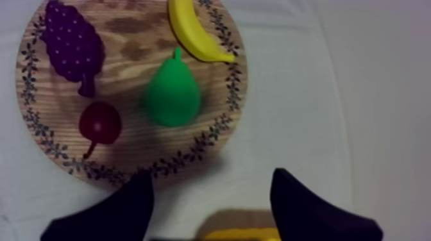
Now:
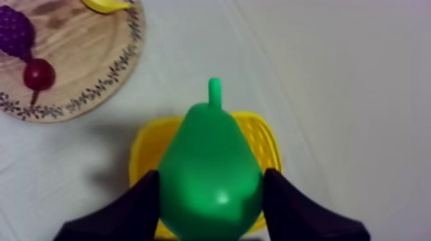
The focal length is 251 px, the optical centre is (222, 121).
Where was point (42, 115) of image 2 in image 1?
[96, 176]
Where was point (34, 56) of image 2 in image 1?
[98, 91]
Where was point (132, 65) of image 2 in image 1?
[221, 141]
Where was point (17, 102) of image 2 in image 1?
[64, 148]
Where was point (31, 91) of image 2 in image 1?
[87, 141]
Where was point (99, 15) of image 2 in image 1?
[193, 60]
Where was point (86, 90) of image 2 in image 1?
[161, 160]
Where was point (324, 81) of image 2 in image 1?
[395, 195]
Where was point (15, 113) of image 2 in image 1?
[59, 161]
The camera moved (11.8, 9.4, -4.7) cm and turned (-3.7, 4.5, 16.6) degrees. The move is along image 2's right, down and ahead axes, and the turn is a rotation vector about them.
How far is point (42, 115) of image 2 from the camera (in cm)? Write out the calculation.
In image 1: (96, 176)
Lens distortion: too large to triangulate
Estimated depth: about 28.8 cm
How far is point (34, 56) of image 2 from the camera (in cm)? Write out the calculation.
In image 1: (98, 91)
Lens distortion: too large to triangulate
Estimated depth: about 29.6 cm
